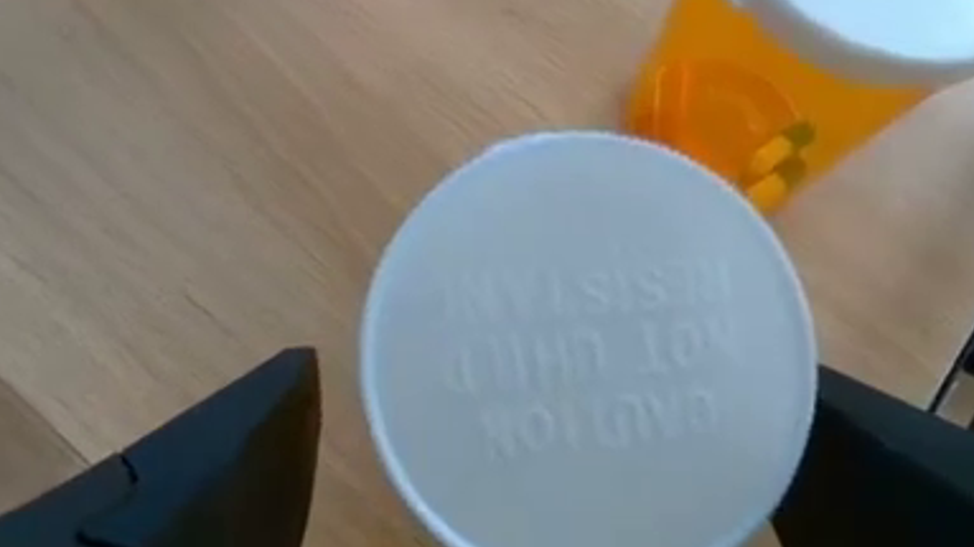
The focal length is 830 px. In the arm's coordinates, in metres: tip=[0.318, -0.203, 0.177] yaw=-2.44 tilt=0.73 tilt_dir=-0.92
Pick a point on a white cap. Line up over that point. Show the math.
White cap: pixel (591, 337)
Going straight down, the gripper lands at: (539, 379)
Error right in the image: about 0.001 m
Error up in the image: about -0.003 m
Image right, in the arm's axes = (cos(yaw), sin(yaw)) = (cos(-2.44), sin(-2.44)) = (-0.764, -0.645)
Image up, in the arm's axes = (-sin(yaw), cos(yaw)) = (0.645, -0.764)
Move = error right * image right + error up * image up = 0.001 * (-0.764, -0.645) + (-0.003) * (0.645, -0.764) = (-0.003, 0.002) m
Target = tip + move = (0.318, -0.203) + (-0.003, 0.002) = (0.315, -0.201) m
Distance to move = sqrt((-0.003)^2 + 0.002^2) = 0.004 m
Lined up before the move (within 0.02 m)? 0.004 < 0.02, so yes
